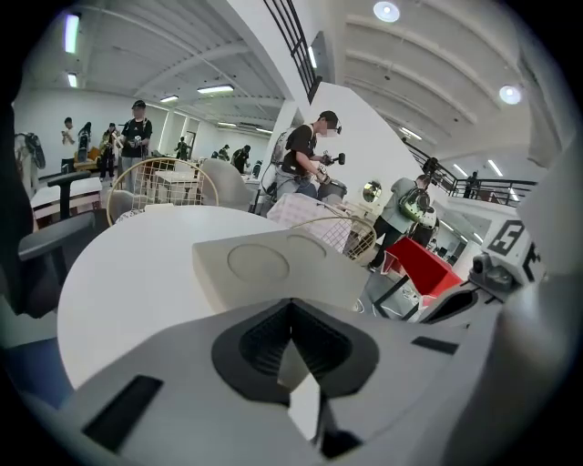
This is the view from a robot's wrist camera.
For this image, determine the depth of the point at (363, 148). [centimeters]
274.3 cm.

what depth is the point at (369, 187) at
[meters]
2.955 m.

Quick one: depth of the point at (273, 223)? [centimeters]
42.9 cm.

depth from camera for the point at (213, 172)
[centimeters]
77.2 cm.

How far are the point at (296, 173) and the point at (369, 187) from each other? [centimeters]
252.4 cm.

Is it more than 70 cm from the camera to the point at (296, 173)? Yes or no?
Yes.

